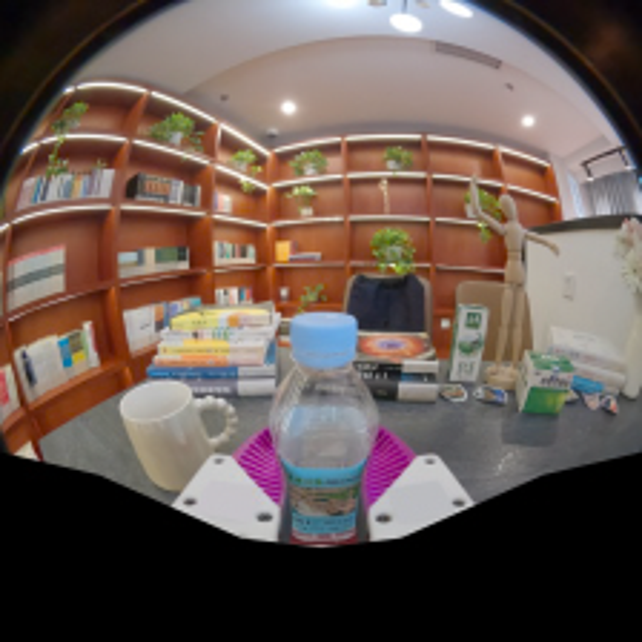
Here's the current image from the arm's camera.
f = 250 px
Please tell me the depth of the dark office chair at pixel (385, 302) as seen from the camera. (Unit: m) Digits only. 0.983
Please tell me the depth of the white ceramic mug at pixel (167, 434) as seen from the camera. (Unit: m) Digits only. 0.160
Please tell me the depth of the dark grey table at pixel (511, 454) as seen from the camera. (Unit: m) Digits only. 0.188
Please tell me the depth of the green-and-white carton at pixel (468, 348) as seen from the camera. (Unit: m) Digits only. 0.368
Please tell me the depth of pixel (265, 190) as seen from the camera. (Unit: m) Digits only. 2.398
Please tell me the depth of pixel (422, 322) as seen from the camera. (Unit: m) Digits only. 0.892
